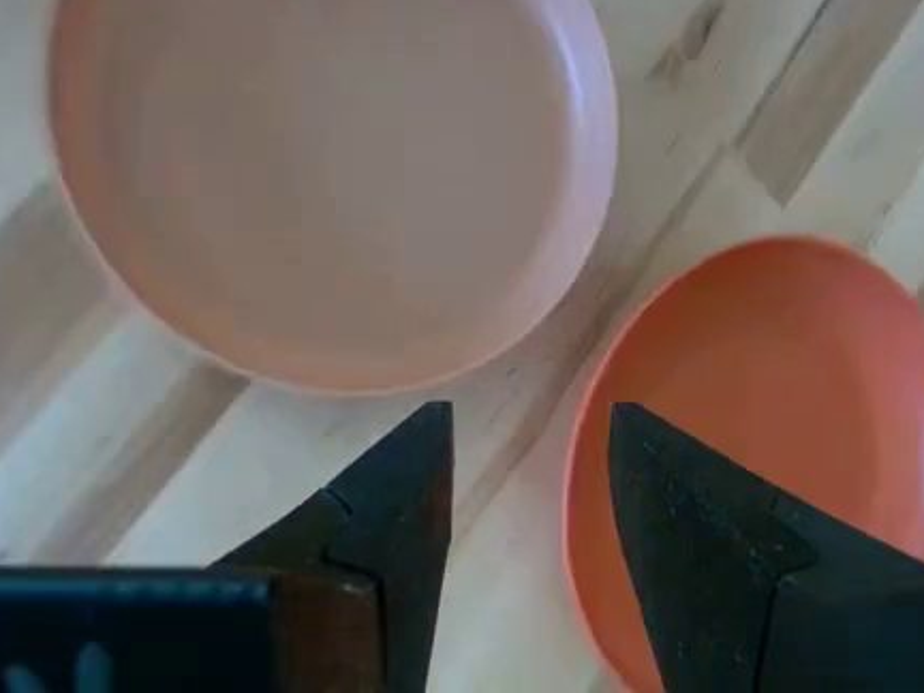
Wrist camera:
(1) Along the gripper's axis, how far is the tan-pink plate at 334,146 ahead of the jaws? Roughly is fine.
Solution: 15 centimetres
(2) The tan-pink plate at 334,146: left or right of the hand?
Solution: left
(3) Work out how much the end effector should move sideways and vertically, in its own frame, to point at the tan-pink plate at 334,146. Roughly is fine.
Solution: left: 6 centimetres and up: 3 centimetres
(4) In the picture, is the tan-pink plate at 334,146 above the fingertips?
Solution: yes
